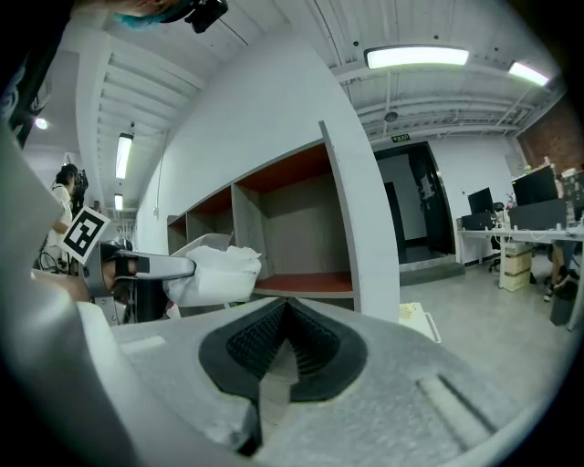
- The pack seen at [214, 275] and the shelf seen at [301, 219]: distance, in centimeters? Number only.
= 26.8
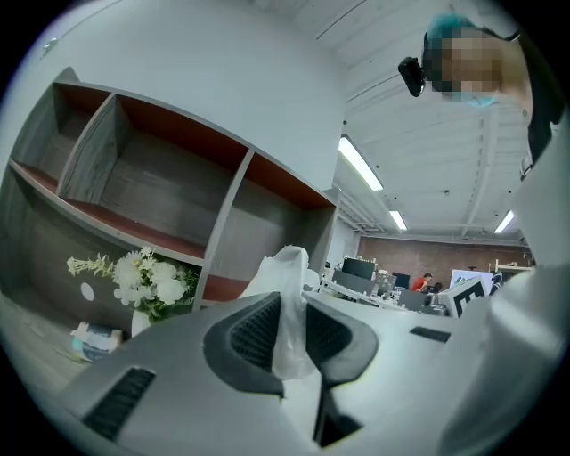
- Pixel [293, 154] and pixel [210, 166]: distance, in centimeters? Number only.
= 26.3
